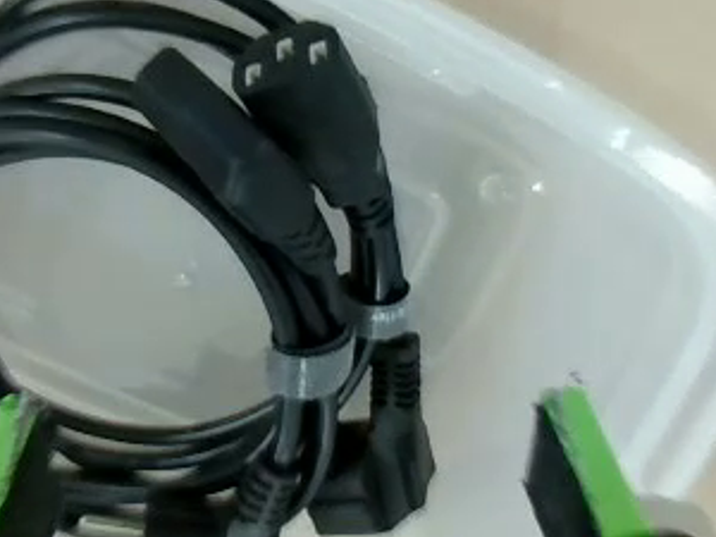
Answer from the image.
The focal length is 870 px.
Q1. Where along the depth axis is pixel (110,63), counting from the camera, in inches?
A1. 9.7 inches

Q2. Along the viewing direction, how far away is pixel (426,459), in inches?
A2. 10.1 inches

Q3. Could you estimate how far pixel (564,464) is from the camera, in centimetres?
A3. 12.6 centimetres

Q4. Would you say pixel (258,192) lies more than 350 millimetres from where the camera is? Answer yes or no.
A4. no

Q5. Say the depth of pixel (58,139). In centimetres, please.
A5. 20.2 centimetres

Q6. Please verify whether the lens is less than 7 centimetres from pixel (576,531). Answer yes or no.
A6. no

